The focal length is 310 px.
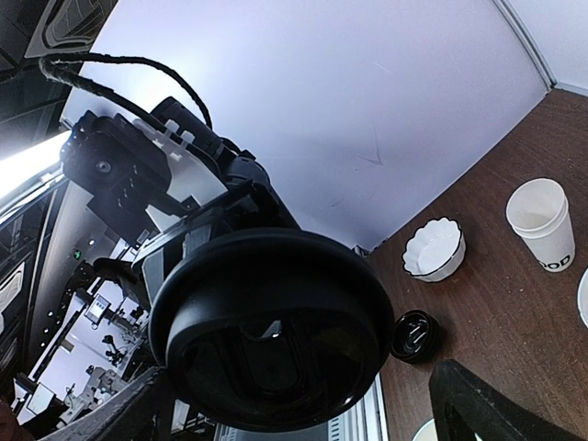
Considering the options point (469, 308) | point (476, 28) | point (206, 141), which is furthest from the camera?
point (476, 28)

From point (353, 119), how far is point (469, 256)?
40.0 centimetres

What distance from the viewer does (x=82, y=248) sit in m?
2.659

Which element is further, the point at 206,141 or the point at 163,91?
the point at 163,91

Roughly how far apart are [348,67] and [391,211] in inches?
15.33

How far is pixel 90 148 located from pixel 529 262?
0.554 metres

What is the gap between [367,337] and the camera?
0.266ft

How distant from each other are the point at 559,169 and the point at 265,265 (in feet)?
2.041

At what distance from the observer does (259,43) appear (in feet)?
2.040

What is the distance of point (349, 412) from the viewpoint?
1.615 feet

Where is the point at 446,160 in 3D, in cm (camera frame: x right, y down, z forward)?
(37.8, -14.9, 73.2)

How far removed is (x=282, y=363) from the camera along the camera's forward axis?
8.7 cm

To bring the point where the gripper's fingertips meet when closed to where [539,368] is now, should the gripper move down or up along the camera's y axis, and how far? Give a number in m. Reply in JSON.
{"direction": "down", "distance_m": 0.142}

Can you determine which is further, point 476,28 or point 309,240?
point 476,28

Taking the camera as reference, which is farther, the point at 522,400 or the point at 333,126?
the point at 333,126

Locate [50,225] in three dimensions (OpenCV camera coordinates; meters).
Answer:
(-2.658, 0.078, 2.611)

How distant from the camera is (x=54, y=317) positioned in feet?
8.327

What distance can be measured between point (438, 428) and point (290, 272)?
7.4 centimetres

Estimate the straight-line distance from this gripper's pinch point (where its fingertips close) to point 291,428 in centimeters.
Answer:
2.3

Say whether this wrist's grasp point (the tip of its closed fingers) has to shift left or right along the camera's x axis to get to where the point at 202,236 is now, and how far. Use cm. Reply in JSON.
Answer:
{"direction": "left", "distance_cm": 4.7}

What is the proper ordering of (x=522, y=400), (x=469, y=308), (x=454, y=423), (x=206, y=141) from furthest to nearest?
1. (x=469, y=308)
2. (x=522, y=400)
3. (x=206, y=141)
4. (x=454, y=423)

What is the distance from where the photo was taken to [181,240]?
0.156m

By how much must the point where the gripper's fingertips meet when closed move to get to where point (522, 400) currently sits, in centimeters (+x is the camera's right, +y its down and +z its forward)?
(28.5, 17.9, 18.8)

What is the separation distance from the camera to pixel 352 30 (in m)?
0.598

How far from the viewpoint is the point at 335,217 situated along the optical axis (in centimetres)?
82.9

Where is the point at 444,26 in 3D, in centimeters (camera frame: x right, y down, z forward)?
(33.5, -44.3, 57.2)

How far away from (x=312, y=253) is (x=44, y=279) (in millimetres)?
3823
